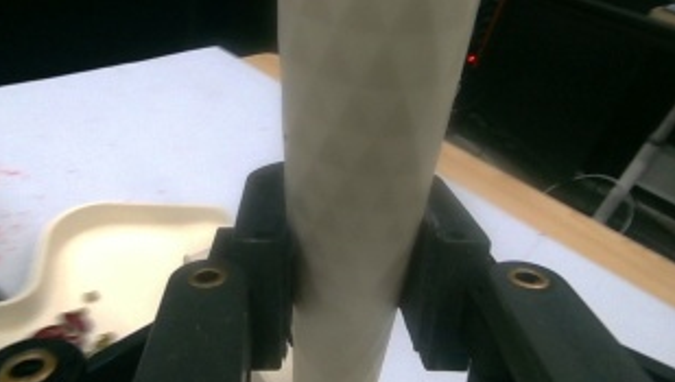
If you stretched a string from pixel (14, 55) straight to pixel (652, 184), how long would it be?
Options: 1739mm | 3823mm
1739mm
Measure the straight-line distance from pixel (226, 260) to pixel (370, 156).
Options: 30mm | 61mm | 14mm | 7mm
30mm
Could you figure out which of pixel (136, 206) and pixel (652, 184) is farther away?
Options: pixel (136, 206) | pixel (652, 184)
pixel (652, 184)
